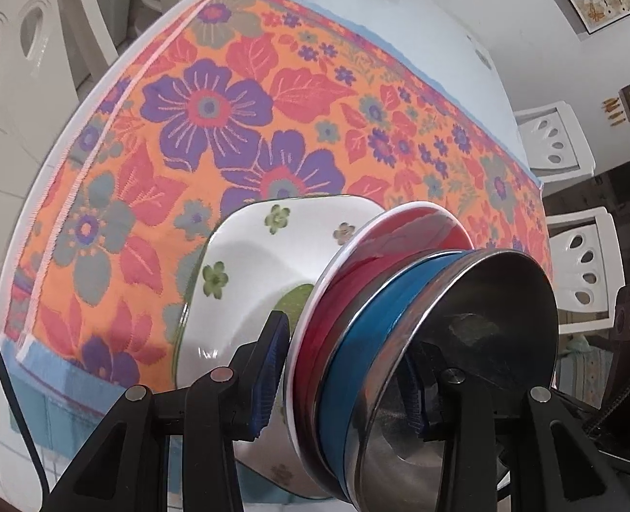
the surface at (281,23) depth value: 275 mm
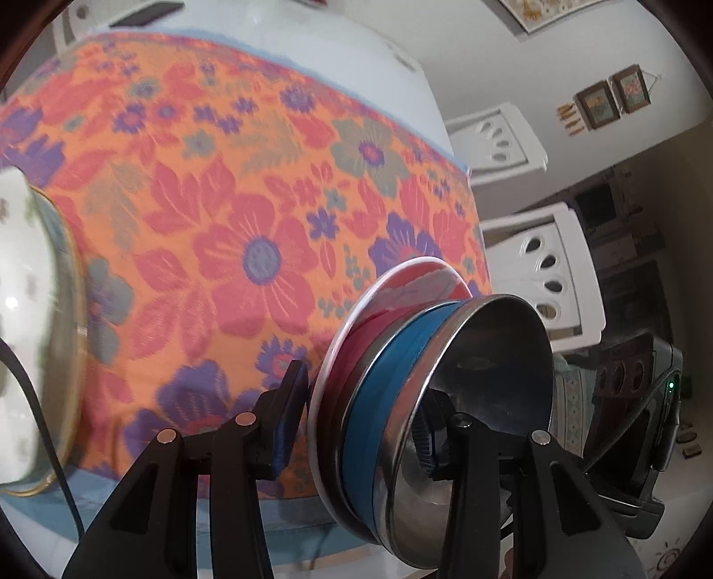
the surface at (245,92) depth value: 222 mm
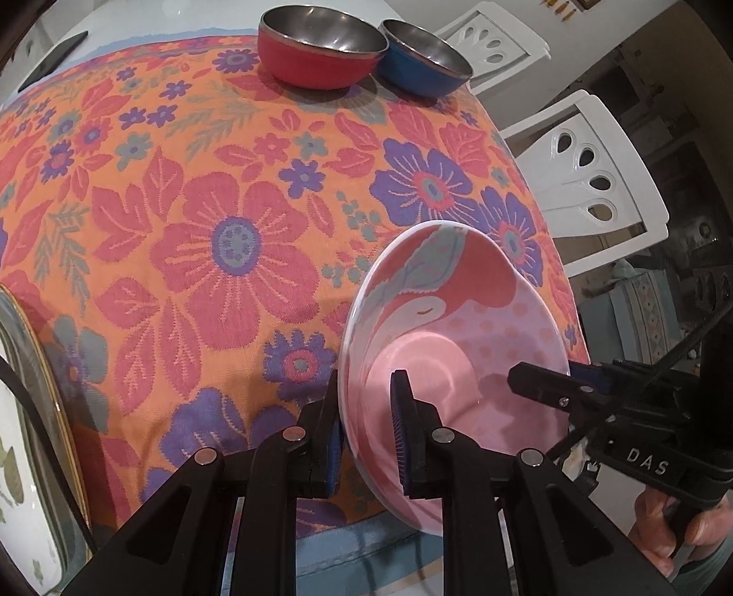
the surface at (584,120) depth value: 403 mm
